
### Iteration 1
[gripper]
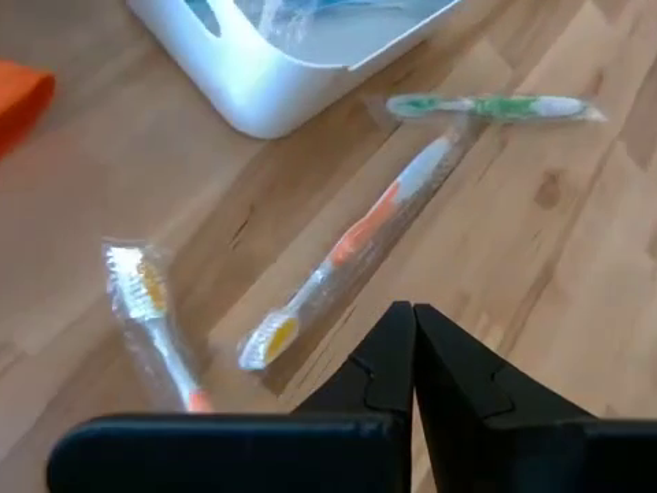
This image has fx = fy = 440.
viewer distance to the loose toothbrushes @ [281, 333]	209mm
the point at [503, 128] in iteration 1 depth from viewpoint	312mm
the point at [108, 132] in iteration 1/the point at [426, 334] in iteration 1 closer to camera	the point at [426, 334] in iteration 1

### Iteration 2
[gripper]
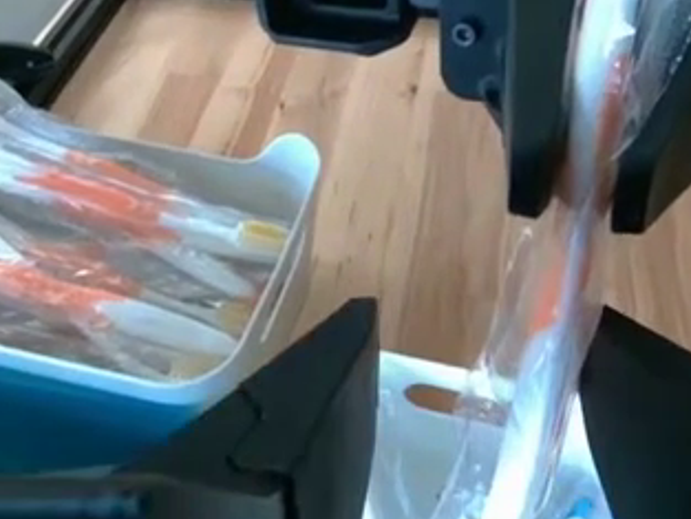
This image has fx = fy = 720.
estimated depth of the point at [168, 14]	539mm
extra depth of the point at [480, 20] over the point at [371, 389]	49mm
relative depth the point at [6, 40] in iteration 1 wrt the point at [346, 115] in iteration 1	-60mm

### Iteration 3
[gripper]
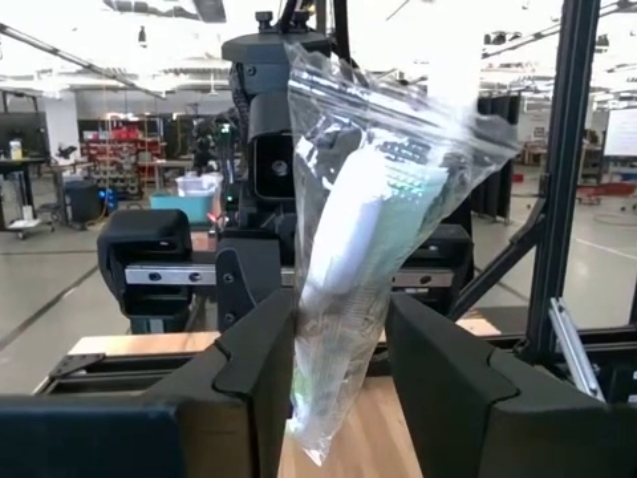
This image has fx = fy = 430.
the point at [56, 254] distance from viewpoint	4379mm
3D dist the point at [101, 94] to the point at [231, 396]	5804mm
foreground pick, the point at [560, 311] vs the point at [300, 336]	the point at [300, 336]
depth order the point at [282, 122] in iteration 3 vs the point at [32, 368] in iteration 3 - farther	the point at [32, 368] in iteration 3
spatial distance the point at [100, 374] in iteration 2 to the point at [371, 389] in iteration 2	187mm
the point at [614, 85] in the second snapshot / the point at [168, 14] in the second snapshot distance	504mm
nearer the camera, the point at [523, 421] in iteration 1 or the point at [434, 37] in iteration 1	the point at [523, 421] in iteration 1
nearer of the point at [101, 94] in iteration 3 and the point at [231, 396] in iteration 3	the point at [231, 396] in iteration 3
